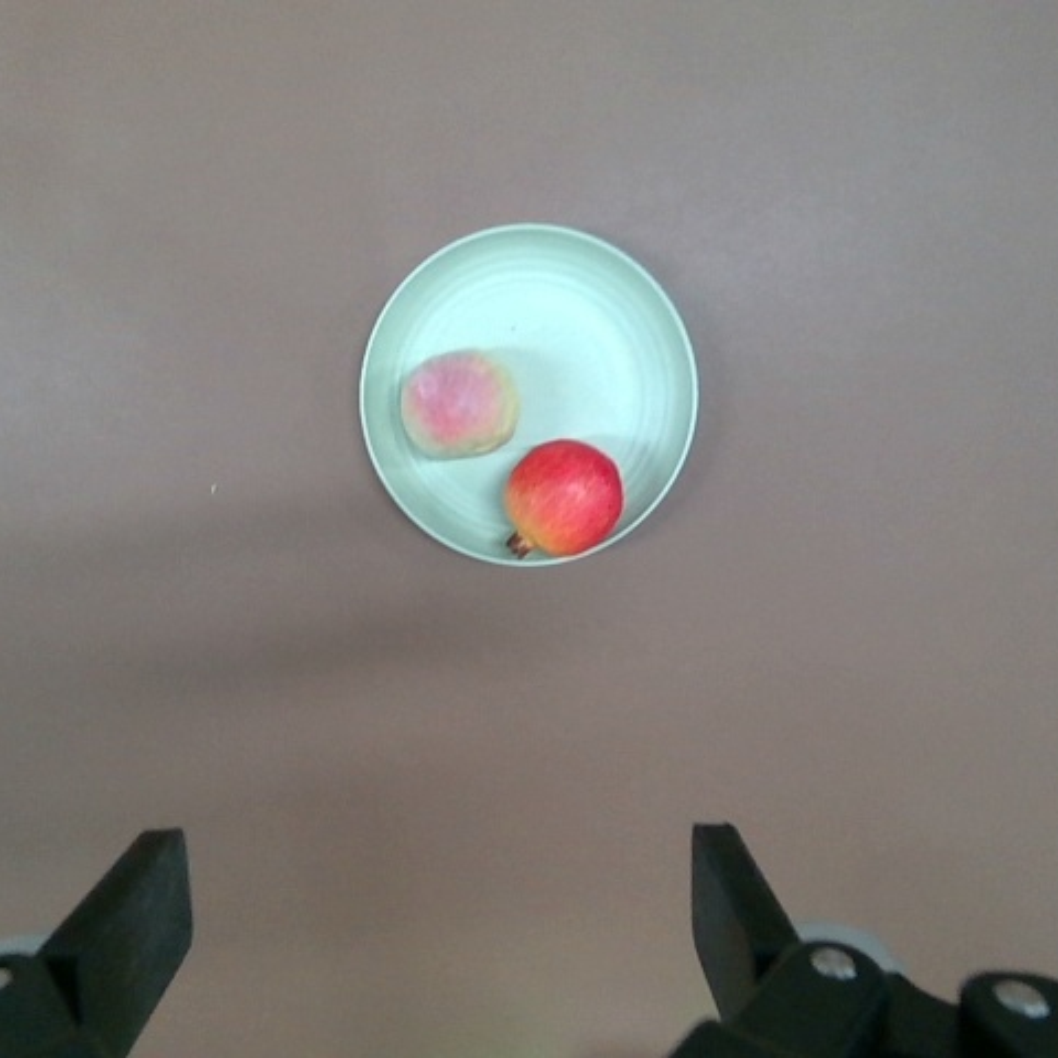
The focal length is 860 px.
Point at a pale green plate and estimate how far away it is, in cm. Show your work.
Position in the image: (547, 298)
Endpoints: (360, 395), (697, 395)
Size in pixels = 697 - 360 = 337 px
Physical size: about 22.7 cm
Depth = focal length * physical size / size in pixels = 860 * 22.7 / 337 = 57.9 cm
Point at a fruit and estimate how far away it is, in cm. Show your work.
Position in the image: (563, 497)
Endpoints: (503, 498), (622, 498)
Size in pixels = 622 - 503 = 119 px
Physical size: about 7.6 cm
Depth = focal length * physical size / size in pixels = 860 * 7.6 / 119 = 54.9 cm
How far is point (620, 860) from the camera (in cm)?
65.0
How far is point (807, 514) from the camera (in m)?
0.591
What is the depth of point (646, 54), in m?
0.543
